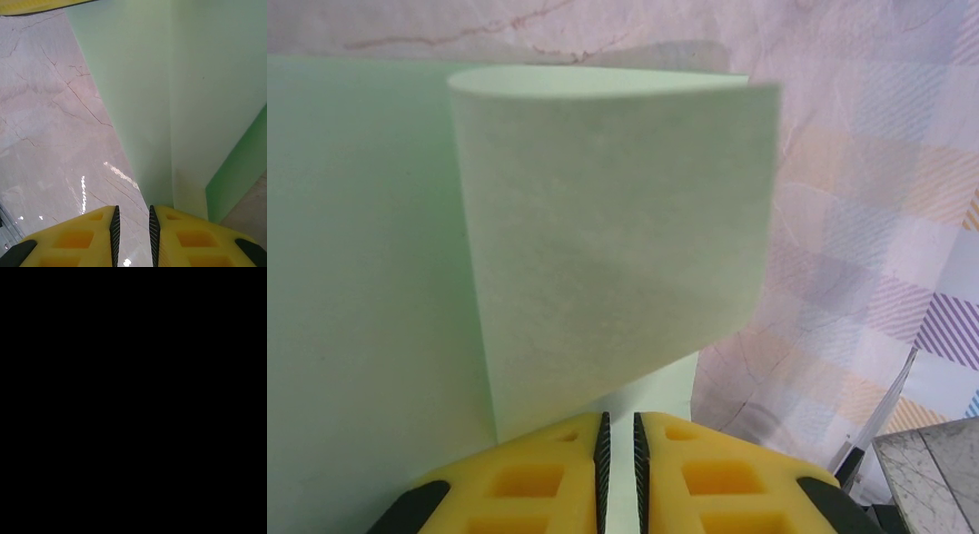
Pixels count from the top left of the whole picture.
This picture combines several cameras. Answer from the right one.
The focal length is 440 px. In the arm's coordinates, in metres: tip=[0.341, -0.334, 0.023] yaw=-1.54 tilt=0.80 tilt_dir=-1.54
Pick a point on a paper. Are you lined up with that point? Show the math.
Paper: at (599, 244)
Spot straight below the gripper: (607, 423)
Error right in the image ≈ -0.002 m
Error up in the image ≈ 0.044 m
Image right, in the arm's axes = (cos(yaw), sin(yaw)) = (cos(-1.54), sin(-1.54)) = (0.031, -1.000)
Image up, in the arm's axes = (-sin(yaw), cos(yaw)) = (1.000, 0.031)
Move = error right × image right + error up × image up = -0.002 × (0.031, -1.000) + 0.044 × (1.000, 0.031) = (0.044, 0.003) m
New position = tip + move = (0.341, -0.334) + (0.044, 0.003) = (0.385, -0.331) m
Distance to move = √(0.044² + 0.003²) = 0.044 m
Lined up (within 0.02 m)? 0.044 ≥ 0.02, so no
